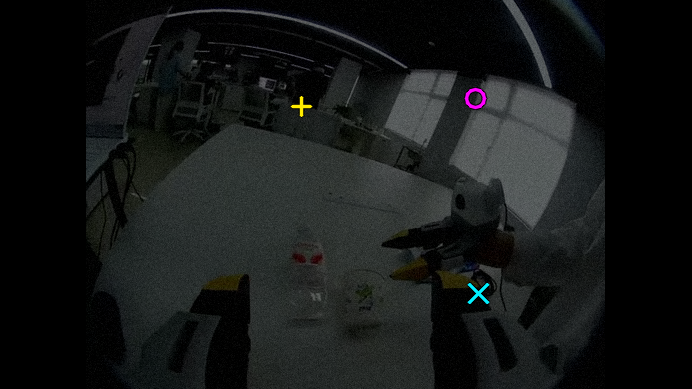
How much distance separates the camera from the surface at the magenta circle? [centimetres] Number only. 222.1
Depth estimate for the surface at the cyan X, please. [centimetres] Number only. 7.1
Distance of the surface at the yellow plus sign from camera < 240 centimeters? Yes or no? Yes
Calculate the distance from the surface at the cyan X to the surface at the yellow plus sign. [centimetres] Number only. 129.2
